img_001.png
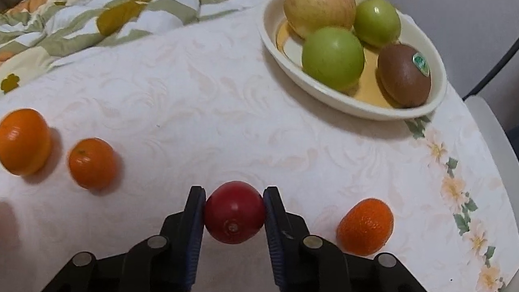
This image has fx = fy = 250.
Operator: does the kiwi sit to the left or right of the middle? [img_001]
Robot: right
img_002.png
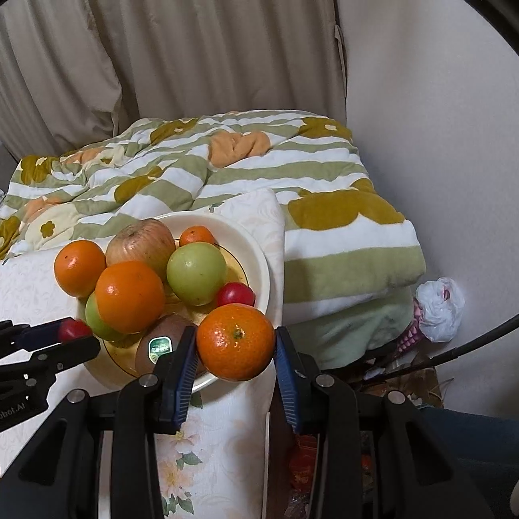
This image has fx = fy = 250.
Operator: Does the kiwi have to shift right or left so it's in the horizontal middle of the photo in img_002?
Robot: right
